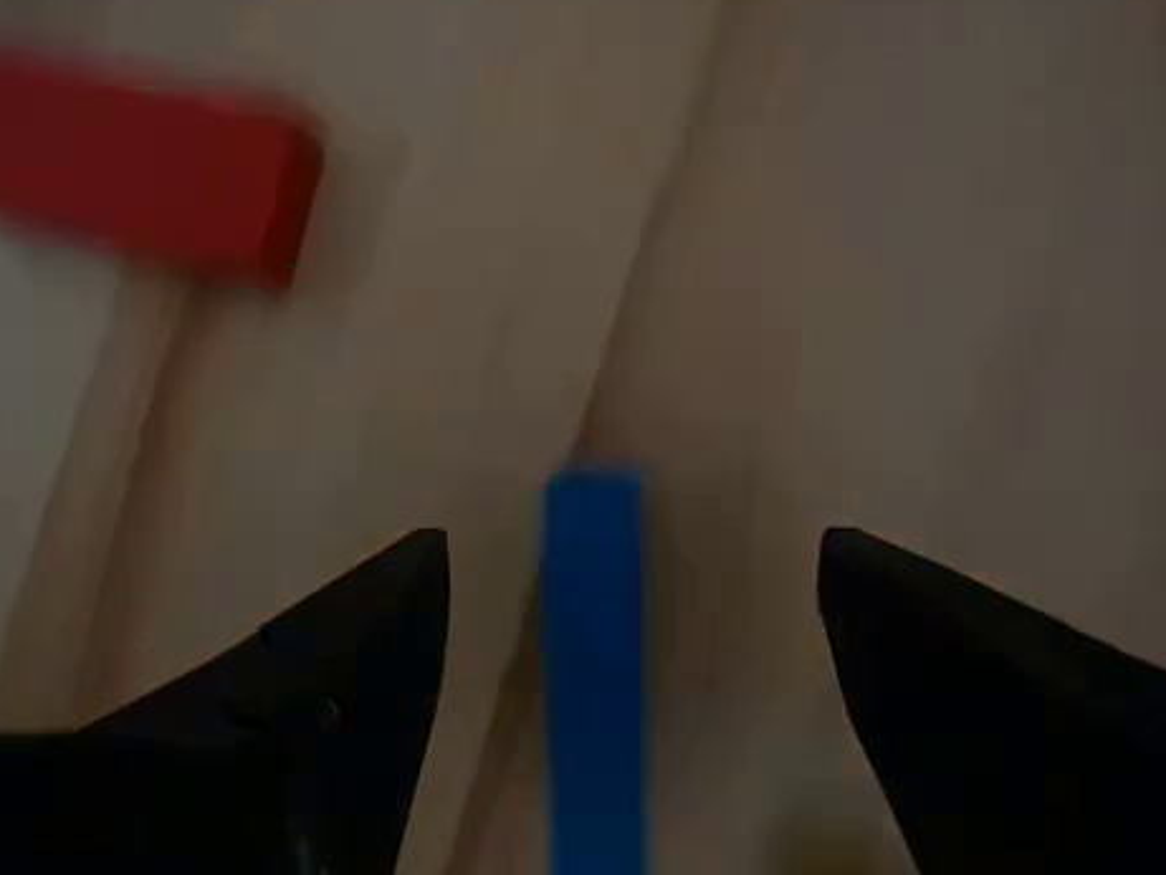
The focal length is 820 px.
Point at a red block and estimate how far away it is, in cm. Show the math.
Location: (132, 165)
Opposite edges: (116, 251), (155, 81)
Apparent span = sqrt((155 - 116)^2 + (251 - 81)^2) = 174 px
Actual span: about 3.0 cm
Depth = focal length * actual span / apparent span = 820 * 3.0 / 174 = 14.1 cm
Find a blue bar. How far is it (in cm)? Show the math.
Location: (593, 661)
Opposite edges: (545, 670), (646, 669)
Apparent span = sqrt((646 - 545)^2 + (670 - 669)^2) = 101 px
Actual span: about 1.7 cm
Depth = focal length * actual span / apparent span = 820 * 1.7 / 101 = 13.8 cm
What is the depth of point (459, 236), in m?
0.153
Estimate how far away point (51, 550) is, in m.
0.156
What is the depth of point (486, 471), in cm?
15.1
